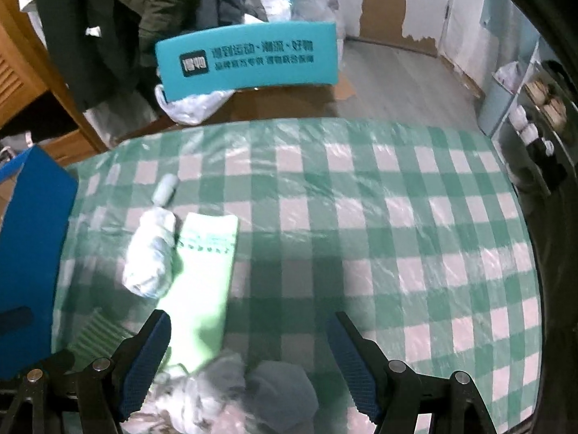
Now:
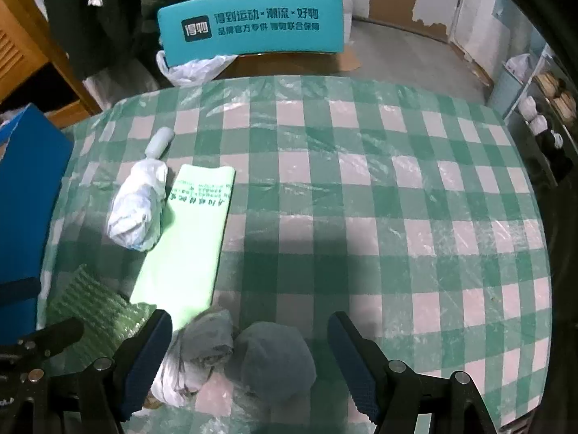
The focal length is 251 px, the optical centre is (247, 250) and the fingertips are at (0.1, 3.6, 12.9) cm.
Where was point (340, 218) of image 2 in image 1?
[337, 262]
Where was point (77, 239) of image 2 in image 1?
[90, 283]
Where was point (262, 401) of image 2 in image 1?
[272, 429]
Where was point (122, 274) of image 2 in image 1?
[137, 318]
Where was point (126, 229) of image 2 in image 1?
[142, 281]
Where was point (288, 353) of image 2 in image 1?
[293, 388]
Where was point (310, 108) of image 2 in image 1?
[308, 153]
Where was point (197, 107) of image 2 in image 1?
[199, 153]
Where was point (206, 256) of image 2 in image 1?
[215, 301]
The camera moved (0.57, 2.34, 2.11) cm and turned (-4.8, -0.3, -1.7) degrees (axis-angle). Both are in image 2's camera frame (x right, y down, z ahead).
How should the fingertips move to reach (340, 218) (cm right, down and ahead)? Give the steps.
Match in image 1: (337, 262)
Lens distortion: too large to triangulate
Estimated depth ~ 21.4 cm
Right of the camera ~ 8.4 cm
Down from the camera ~ -2.9 cm
From the fingertips = (right, down, depth) - fingertips = (8.4, -2.9, 21.4) - (0.1, 3.6, 12.9) = (8.3, -6.5, 8.5) cm
Would the fingertips close on that exact spot? no
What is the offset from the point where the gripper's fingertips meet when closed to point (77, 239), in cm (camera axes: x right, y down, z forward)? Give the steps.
Match in image 1: (90, 283)
Lens distortion: too large to triangulate
Estimated depth ~ 22.6 cm
Right of the camera ~ -18.4 cm
Down from the camera ~ -1.2 cm
From the fingertips = (right, down, depth) - fingertips = (-18.4, -1.2, 22.6) - (0.1, 3.6, 12.9) = (-18.5, -4.8, 9.7) cm
Would the fingertips close on that exact spot? no
